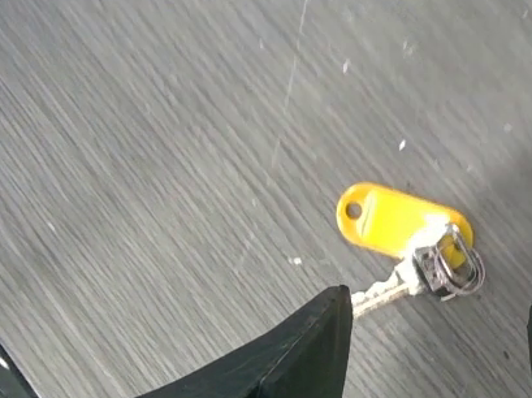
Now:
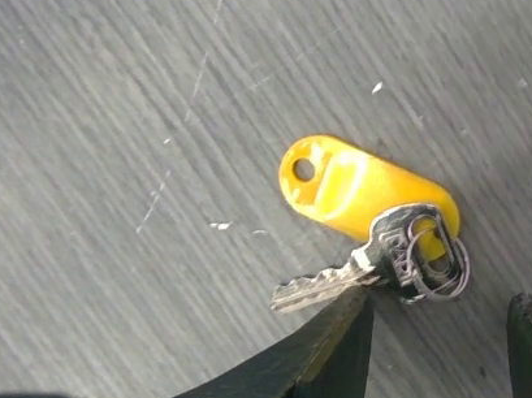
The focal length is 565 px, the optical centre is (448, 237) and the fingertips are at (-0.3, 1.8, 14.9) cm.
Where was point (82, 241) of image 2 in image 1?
[195, 284]
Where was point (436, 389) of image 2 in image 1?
[470, 373]
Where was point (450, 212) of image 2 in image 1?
[465, 228]
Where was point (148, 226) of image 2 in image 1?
[243, 267]
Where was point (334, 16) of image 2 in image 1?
[367, 98]
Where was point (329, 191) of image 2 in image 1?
[373, 224]
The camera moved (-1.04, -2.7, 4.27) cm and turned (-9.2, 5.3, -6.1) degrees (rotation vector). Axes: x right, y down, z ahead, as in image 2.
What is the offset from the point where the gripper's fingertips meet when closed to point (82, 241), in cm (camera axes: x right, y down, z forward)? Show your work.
Same point in image 1: (195, 284)
Lens distortion: small
With the camera's turn undone = (195, 284) rotated by (9.2, -5.3, 6.1) degrees = (129, 162)
Parallax in y = 162 - 241 = -79 px
Pixels from centre = 162 - 237 = -75 px
Depth = (focal length · move down - pixels from centre · move ahead) / parallax = (565 · (-2.7) - (-75) · 4.27) / (-79) = (-1525.5 - (-320.25)) / (-79) = -1205.25 / (-79) = 15.3 cm
Right of the camera = (x - centre x) · depth / focal length = (82 - 448) · 15.3 / 565 = -9.9 cm
Down from the camera = (y - centre y) · depth / focal length = (241 - 237) · 15.3 / 565 = 0.1 cm
Offset = (right, down, depth) - fingertips = (-9.9, 0.1, 15.3) - (-0.3, 1.8, 14.9) = (-9.6, -1.7, 0.4) cm
Between the fingers? no
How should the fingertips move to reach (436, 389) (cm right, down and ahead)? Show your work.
Same point in image 1: (470, 373)
Lens distortion: small
With the camera's turn undone = (470, 373) rotated by (9.2, -5.3, 6.1) degrees = (408, 279)
Parallax in y = 279 - 389 = -110 px
Pixels from centre = 279 - 237 = 42 px
Depth = (focal length · move down - pixels from centre · move ahead) / parallax = (565 · (-2.7) - 42 · 4.27) / (-110) = (-1525.5 - 179.34) / (-110) = -1704.84 / (-110) = 15.5 cm
Right of the camera = (x - centre x) · depth / focal length = (436 - 448) · 15.5 / 565 = -0.3 cm
Down from the camera = (y - centre y) · depth / focal length = (389 - 237) · 15.5 / 565 = 4.2 cm
Offset = (right, down, depth) - fingertips = (-0.3, 4.2, 15.5) - (-0.3, 1.8, 14.9) = (0.0, 2.4, 0.6) cm
Between the fingers? no
